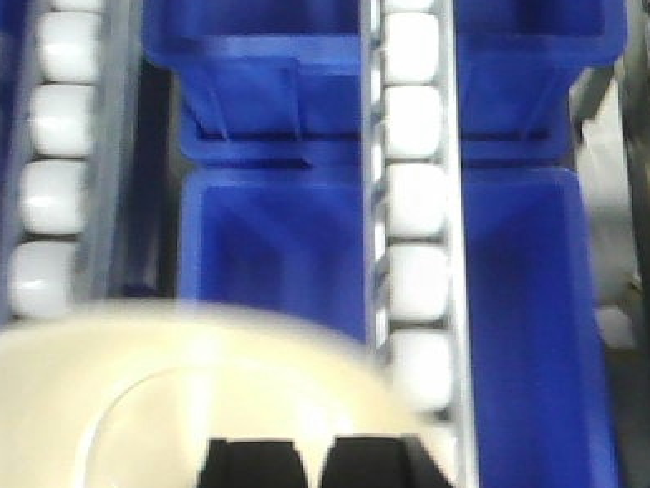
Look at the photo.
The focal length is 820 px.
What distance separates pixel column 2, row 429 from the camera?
0.193 meters.

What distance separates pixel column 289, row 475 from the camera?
0.102 meters.

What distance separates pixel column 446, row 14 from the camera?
0.363 meters.

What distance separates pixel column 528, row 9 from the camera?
0.767 meters.

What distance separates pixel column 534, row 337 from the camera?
0.792 meters.

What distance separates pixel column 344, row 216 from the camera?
0.792 meters.

